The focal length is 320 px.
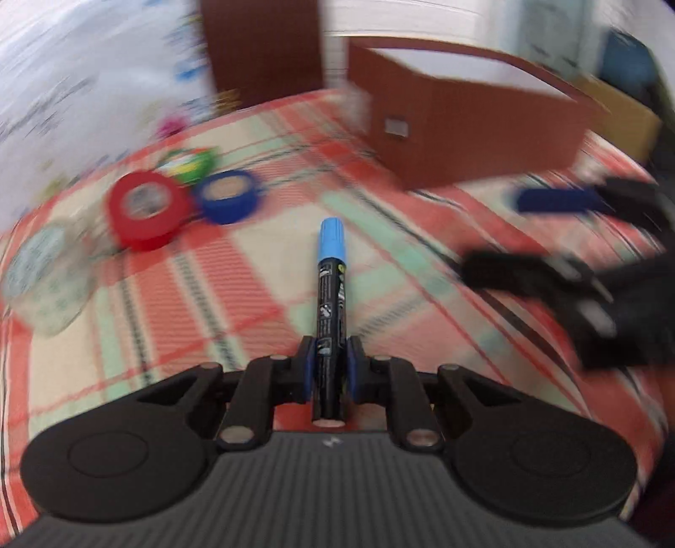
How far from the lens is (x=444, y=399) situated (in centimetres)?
8.1

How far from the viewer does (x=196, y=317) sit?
6.87 inches

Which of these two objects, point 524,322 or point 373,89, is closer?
point 524,322

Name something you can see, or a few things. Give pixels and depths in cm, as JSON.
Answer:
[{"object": "light blue cap", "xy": [333, 241], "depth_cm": 18.8}]

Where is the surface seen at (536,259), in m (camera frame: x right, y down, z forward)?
(0.070, -0.004, 0.089)

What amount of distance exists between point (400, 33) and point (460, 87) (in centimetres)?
44.3

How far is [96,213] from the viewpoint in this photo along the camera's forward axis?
0.213m

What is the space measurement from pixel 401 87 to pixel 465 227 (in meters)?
0.116

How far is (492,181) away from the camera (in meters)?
0.268

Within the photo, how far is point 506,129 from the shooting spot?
218mm

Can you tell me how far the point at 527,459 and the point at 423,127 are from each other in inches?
8.45

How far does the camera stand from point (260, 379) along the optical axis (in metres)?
0.086

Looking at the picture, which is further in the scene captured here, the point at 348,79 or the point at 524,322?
the point at 348,79

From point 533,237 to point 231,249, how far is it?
231 mm

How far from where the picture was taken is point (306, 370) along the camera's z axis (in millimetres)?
102

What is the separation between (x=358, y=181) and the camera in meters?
0.264

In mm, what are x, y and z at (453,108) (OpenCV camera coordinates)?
(90, -118, 193)
